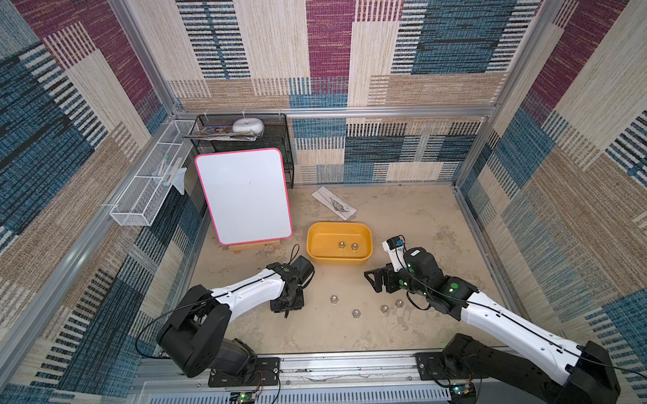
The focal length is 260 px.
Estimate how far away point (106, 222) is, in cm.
62.7
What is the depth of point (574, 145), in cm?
67.8
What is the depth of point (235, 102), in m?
0.933
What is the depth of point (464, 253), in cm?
99.8
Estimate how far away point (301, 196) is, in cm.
120.5
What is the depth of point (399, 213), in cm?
112.0
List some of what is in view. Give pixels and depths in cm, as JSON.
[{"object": "magazine on shelf", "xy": [216, 132], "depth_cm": 93.1}, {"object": "black wire shelf rack", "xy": [275, 123], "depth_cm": 92.6}, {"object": "wooden whiteboard easel", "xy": [239, 248], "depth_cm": 99.1}]
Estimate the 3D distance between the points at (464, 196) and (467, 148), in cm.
23.0
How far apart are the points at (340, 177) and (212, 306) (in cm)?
88.1
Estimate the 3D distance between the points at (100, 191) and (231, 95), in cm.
50.4
